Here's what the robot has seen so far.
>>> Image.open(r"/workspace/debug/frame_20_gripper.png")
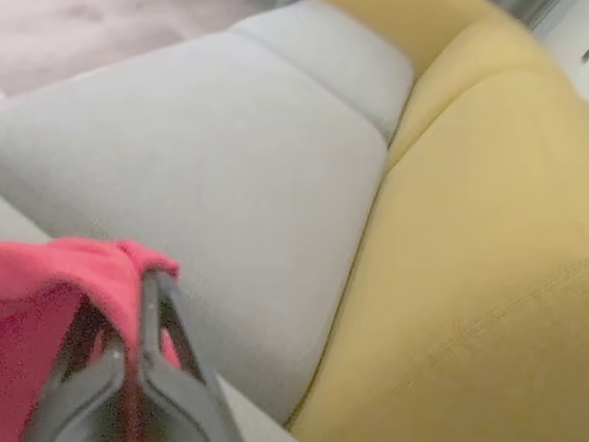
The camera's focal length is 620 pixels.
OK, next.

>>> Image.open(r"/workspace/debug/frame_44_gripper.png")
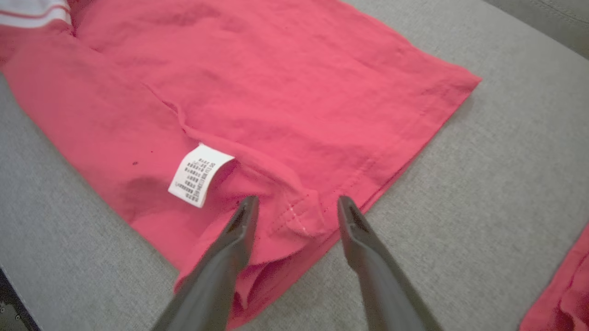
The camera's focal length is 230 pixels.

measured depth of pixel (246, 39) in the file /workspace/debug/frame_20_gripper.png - 1.7 m.
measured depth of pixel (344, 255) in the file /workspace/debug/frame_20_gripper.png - 1.0 m.
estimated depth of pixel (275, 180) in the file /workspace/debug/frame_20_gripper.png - 1.1 m.
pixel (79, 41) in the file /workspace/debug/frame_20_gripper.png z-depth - 1.9 m.
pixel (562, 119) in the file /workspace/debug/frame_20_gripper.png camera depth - 1.0 m.
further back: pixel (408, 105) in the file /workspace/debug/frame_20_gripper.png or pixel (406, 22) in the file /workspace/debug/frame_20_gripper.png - Pixel (406, 22) in the file /workspace/debug/frame_20_gripper.png.
